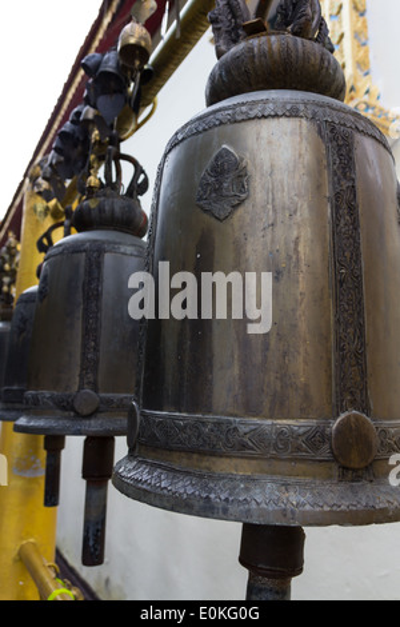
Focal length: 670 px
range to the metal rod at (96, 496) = 134 centimeters
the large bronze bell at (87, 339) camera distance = 130 centimeters
